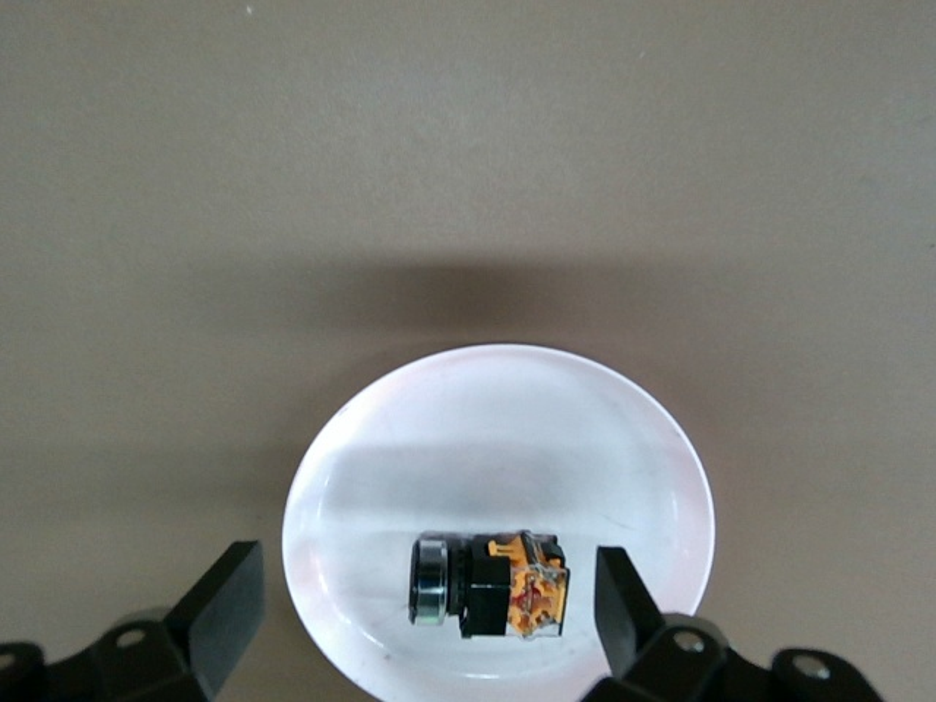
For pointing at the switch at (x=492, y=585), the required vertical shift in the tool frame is down.
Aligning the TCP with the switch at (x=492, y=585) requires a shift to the right.
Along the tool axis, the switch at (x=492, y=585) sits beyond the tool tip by 2.6 inches.
